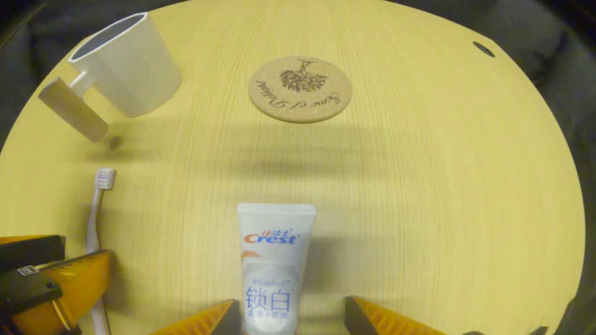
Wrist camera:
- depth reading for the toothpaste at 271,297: 10.5 centimeters.
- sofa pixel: Not in the image.
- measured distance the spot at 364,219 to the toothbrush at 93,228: 21.8 centimeters.
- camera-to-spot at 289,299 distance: 10.6 centimeters.
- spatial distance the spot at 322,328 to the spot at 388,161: 14.6 centimeters.
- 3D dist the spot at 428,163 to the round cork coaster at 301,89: 13.0 centimeters.
